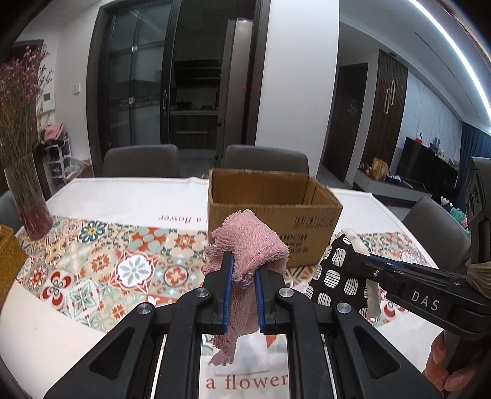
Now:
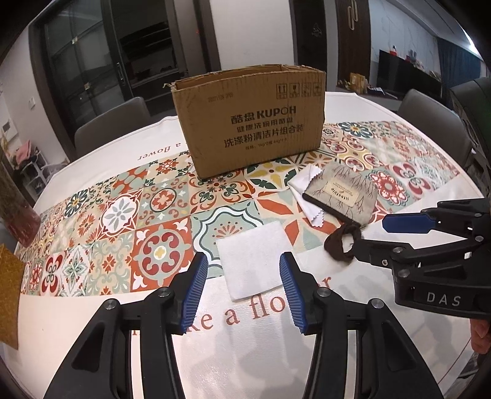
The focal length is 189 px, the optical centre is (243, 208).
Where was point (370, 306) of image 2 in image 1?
on the gripper
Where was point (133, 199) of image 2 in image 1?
[149, 262]
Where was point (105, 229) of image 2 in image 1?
[119, 279]
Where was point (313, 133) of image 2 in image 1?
[315, 254]
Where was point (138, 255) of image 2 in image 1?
hidden
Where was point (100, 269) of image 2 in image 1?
[109, 312]
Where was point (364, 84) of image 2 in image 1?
[384, 171]
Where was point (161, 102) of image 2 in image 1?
[192, 139]
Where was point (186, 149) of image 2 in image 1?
[205, 229]
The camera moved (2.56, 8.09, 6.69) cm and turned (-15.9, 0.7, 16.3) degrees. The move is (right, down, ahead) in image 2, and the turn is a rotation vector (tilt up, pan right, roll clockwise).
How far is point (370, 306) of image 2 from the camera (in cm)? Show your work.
Match in image 1: it moves with the camera, so can't triangulate
Depth ≈ 6.2 cm
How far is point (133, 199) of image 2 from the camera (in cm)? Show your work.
Match in image 1: (149, 262)
Lens distortion: too large to triangulate
Depth ≈ 30.0 cm
